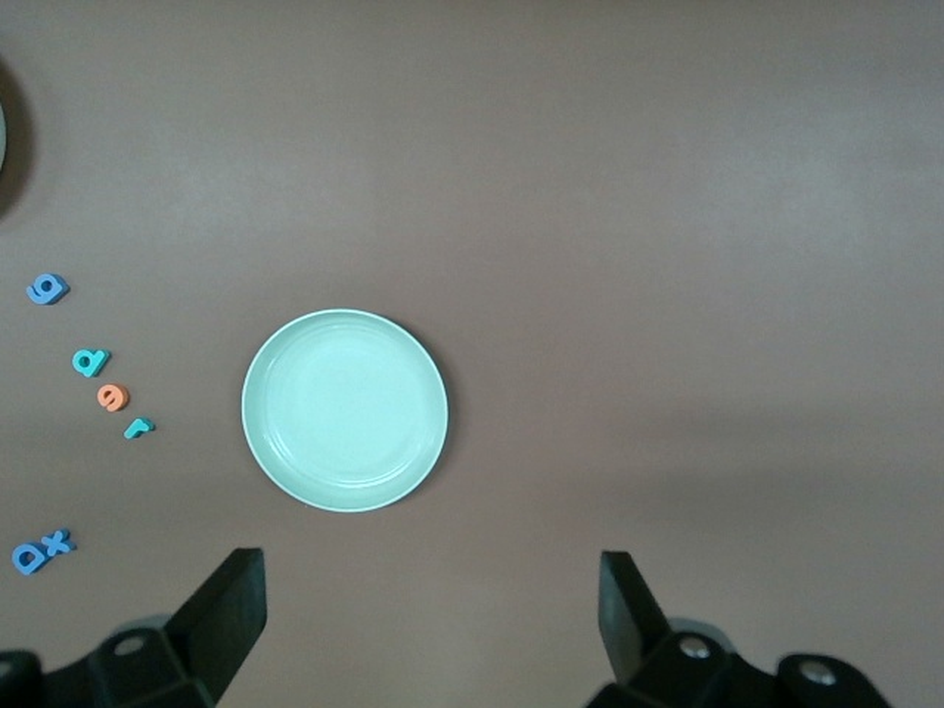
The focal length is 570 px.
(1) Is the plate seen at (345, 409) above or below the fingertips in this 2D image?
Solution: above
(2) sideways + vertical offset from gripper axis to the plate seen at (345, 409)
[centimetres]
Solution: 11.4 cm to the left, 3.9 cm down
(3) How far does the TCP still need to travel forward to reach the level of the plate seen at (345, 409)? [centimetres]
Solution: 40.0 cm
